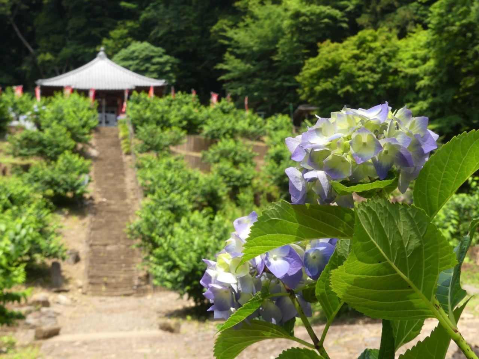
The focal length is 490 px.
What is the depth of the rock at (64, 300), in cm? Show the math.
Opposite edges: (56, 296), (70, 304)
Real size ~ 29.8 cm
Size in the image = sqrt((70 - 56)**2 + (304 - 296)**2) = 16 px
Distance from the camera = focal length * real size / size in the image = 490 * 29.8 / 16 = 912.6 cm
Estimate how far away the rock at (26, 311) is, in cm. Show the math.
Opposite edges: (21, 313), (34, 306)
Real size ~ 24.2 cm
Size in the image = sqrt((34 - 21)**2 + (313 - 306)**2) = 15 px
Distance from the camera = focal length * real size / size in the image = 490 * 24.2 / 15 = 790.5 cm
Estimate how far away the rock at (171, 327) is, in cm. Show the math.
Opposite edges: (158, 325), (180, 327)
Real size ~ 30.7 cm
Size in the image = sqrt((180 - 158)**2 + (327 - 325)**2) = 22 px
Distance from the camera = focal length * real size / size in the image = 490 * 30.7 / 22 = 683.8 cm
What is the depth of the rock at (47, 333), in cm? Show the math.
Opposite edges: (34, 333), (59, 331)
Real size ~ 32.9 cm
Size in the image = sqrt((59 - 34)**2 + (333 - 331)**2) = 25 px
Distance from the camera = focal length * real size / size in the image = 490 * 32.9 / 25 = 644.8 cm
